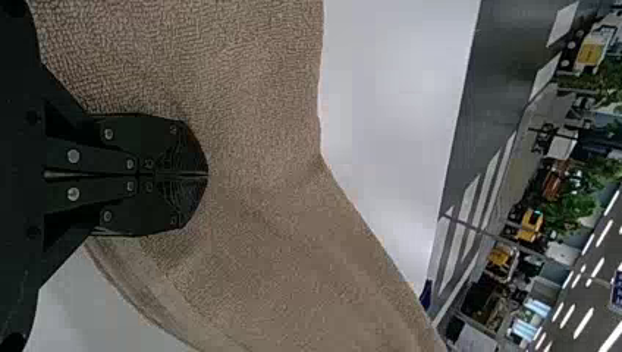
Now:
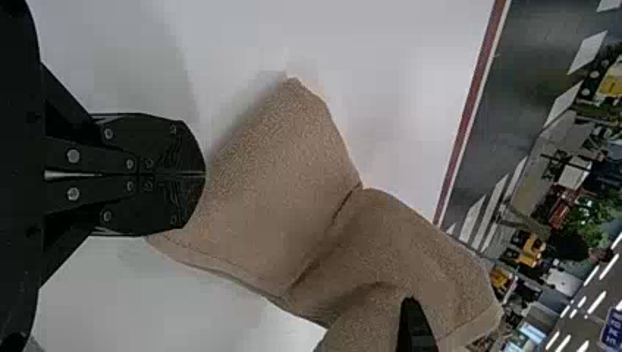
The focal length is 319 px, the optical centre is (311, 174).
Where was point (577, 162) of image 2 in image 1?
[564, 132]
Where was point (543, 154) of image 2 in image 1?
[531, 128]
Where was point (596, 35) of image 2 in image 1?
[569, 6]
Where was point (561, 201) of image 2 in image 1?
[551, 174]
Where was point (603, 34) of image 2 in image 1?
[576, 4]
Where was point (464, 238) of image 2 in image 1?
[463, 218]
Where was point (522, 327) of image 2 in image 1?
[528, 303]
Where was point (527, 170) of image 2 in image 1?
[517, 146]
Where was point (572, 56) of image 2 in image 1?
[549, 28]
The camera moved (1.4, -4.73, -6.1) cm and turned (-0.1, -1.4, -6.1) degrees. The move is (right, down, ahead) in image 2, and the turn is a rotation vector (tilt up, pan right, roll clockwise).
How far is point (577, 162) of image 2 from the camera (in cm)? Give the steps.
Match in image 1: (564, 132)
Lens distortion: small
With the camera's turn undone = (564, 132) rotated by (0.1, 1.4, 6.1) degrees = (580, 159)
Shift in x = 580 - 577 = 3 px, too small to triangulate
Depth ≈ 688.7 cm
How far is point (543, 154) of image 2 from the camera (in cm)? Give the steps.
Match in image 1: (531, 128)
Lens distortion: small
With the camera's turn undone = (531, 128) rotated by (0.1, 1.4, 6.1) degrees = (547, 151)
Shift in x = 547 - 543 = 4 px, too small to triangulate
Depth ≈ 632.7 cm
